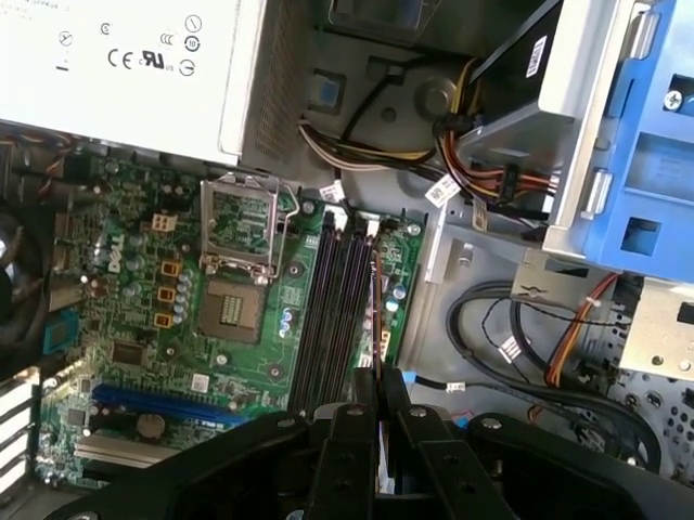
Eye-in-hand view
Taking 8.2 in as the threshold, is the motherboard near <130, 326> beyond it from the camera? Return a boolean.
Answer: True
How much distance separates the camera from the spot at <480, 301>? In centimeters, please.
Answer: It's 30.9 cm away.
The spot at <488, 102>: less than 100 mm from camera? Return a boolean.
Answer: False
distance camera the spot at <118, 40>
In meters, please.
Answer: Roughly 0.135 m from the viewpoint.
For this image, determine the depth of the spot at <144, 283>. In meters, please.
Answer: It's about 0.292 m away.
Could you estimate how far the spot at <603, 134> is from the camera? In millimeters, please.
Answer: 138 mm, roughly.
